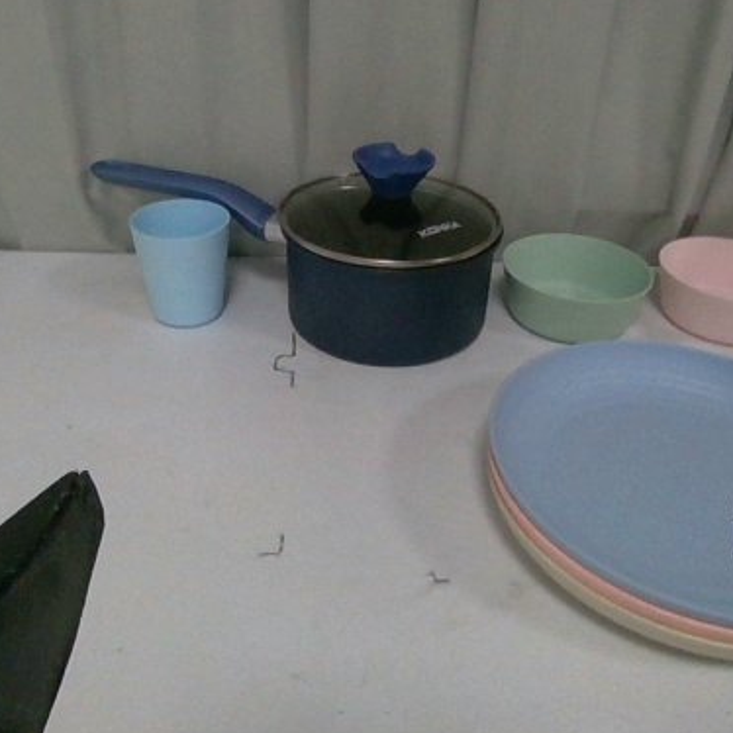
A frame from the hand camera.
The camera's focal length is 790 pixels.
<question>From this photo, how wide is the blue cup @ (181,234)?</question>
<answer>About 0.064 m</answer>
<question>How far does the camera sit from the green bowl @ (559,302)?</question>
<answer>About 0.593 m</answer>
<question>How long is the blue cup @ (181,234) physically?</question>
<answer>About 0.104 m</answer>
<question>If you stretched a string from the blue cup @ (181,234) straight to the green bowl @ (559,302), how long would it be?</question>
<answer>About 0.302 m</answer>
